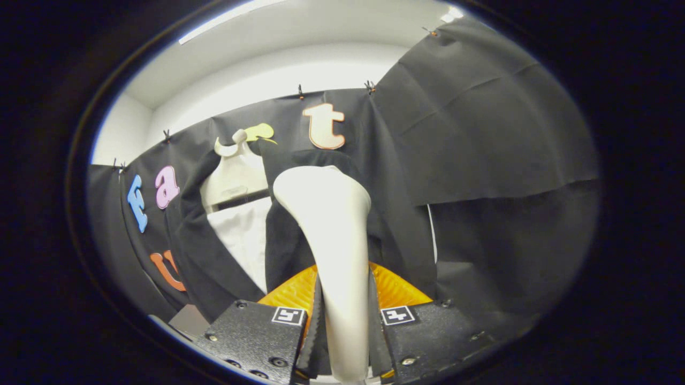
What depth does the camera see the white shirt located at 243,240 at?
196 mm
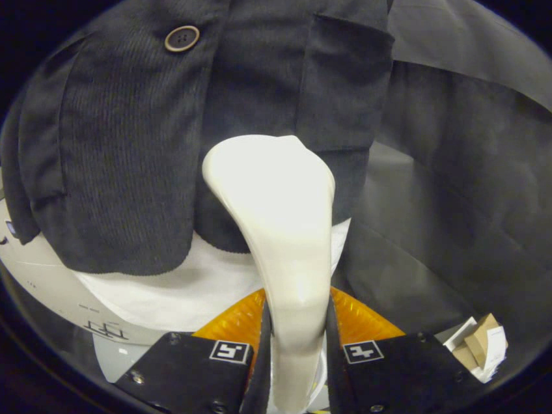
What depth does the camera see the spot at 344,271 at?
946 mm
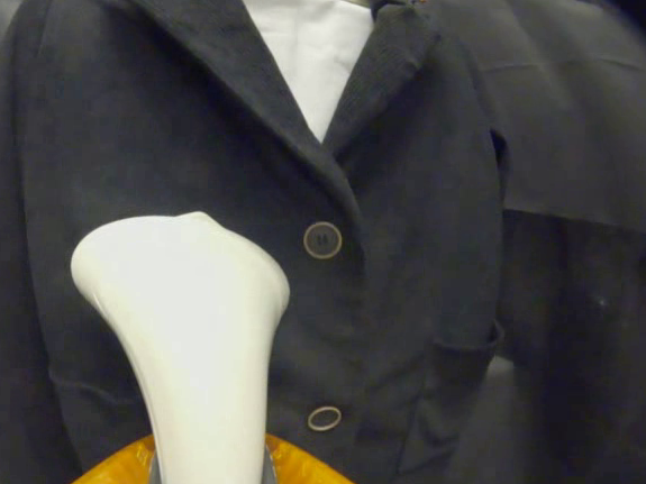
What depth does the camera see the dark jacket located at 163,164 at?
162 mm
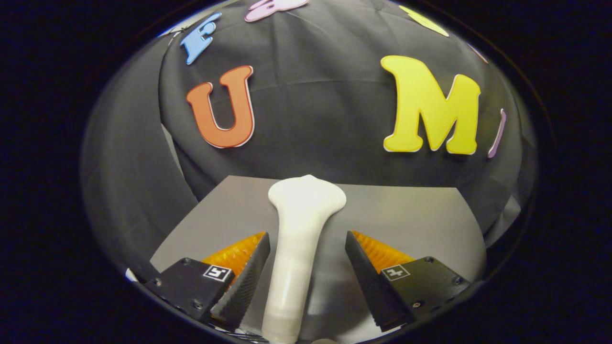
What depth does the camera see the spot at 248,84 at?
333 mm
